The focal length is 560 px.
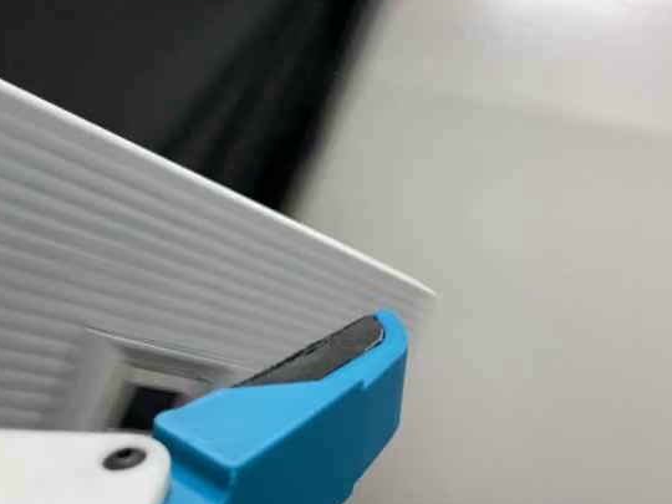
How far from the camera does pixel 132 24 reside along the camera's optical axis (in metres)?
0.74

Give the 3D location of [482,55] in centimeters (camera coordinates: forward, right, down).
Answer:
(94.6, 24.3, -32.7)

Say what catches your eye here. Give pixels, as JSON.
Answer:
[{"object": "ribbed door", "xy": [88, 235]}]

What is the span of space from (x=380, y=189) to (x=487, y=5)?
0.36 m

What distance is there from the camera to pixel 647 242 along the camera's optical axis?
76.3cm

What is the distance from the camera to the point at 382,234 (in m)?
0.94

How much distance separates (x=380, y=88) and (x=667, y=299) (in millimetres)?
572

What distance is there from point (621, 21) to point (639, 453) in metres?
0.62

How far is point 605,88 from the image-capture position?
842 millimetres

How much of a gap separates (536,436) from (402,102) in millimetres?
580

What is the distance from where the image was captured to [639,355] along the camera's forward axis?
73.0 centimetres

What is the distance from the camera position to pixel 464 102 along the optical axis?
3.081 feet

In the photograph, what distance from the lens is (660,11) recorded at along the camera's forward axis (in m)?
0.84

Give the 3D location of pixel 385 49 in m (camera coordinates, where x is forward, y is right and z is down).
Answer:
(1.036, 0.090, -0.371)

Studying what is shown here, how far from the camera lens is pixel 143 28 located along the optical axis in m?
0.76
